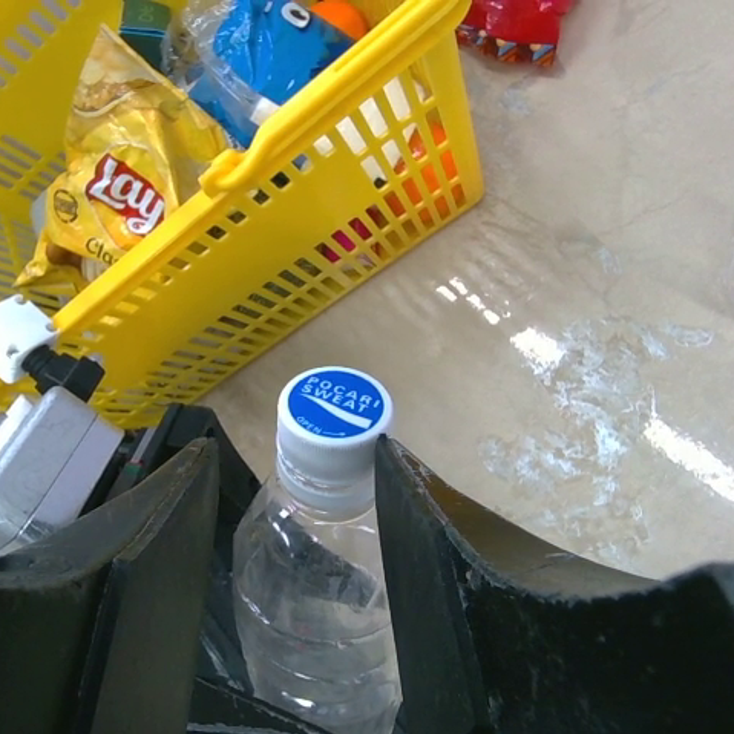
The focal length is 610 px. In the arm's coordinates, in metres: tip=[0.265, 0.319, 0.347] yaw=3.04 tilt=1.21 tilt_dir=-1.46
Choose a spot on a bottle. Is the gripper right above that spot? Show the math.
Bottle: pixel (311, 601)
Going straight down, the gripper lands at: (292, 449)
Error right in the image ≈ -0.016 m (measured in the arm's xy plane; from this camera angle, the point appears right of the landing spot)
Error up in the image ≈ -0.039 m
Image right, in the arm's axes = (cos(yaw), sin(yaw)) = (cos(3.04), sin(3.04)) = (-0.995, 0.101)
Image up, in the arm's axes = (-sin(yaw), cos(yaw)) = (-0.101, -0.995)
Move = error right × image right + error up × image up = -0.016 × (-0.995, 0.101) + (-0.039) × (-0.101, -0.995) = (0.020, 0.037) m
New position = tip + move = (0.265, 0.319) + (0.020, 0.037) = (0.285, 0.356) m
Length of the move = √(0.020² + 0.037²) = 0.042 m
Lined up (within 0.02 m)? 0.042 ≥ 0.02, so no
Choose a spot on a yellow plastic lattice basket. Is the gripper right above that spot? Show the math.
Yellow plastic lattice basket: pixel (294, 218)
Going straight down, the gripper lands at: (292, 449)
Error right in the image ≈ -0.093 m
Error up in the image ≈ 0.176 m
Image right, in the arm's axes = (cos(yaw), sin(yaw)) = (cos(3.04), sin(3.04)) = (-0.995, 0.101)
Image up, in the arm's axes = (-sin(yaw), cos(yaw)) = (-0.101, -0.995)
Move = error right × image right + error up × image up = -0.093 × (-0.995, 0.101) + 0.176 × (-0.101, -0.995) = (0.075, -0.185) m
New position = tip + move = (0.265, 0.319) + (0.075, -0.185) = (0.340, 0.134) m
Length of the move = √(0.075² + (-0.185)²) = 0.200 m
Lined up (within 0.02 m)? 0.200 ≥ 0.02, so no
